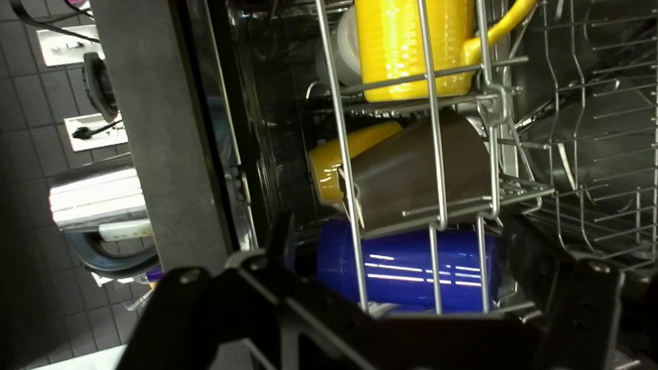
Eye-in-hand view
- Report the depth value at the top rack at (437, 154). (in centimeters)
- Roughly 22.8 centimeters
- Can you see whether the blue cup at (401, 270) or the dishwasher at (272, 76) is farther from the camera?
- The dishwasher
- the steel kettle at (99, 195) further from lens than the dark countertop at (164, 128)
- Yes
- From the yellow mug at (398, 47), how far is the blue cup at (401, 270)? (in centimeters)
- Roughly 16.6 centimeters
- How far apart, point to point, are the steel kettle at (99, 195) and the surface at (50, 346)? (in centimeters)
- Roughly 42.2 centimeters
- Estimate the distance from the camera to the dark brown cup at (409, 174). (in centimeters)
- Roughly 26.4 centimeters
